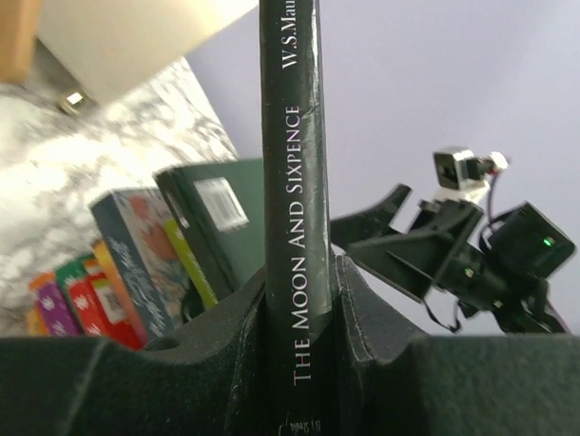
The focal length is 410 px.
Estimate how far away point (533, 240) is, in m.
0.423
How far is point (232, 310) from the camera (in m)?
0.093
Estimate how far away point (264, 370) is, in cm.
5.6
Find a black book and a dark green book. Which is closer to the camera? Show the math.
Black book: at (299, 290), depth ≈ 9.8 cm
Dark green book: at (212, 192), depth ≈ 25.4 cm
Depths: 9.8 < 25.4
Answer: black book
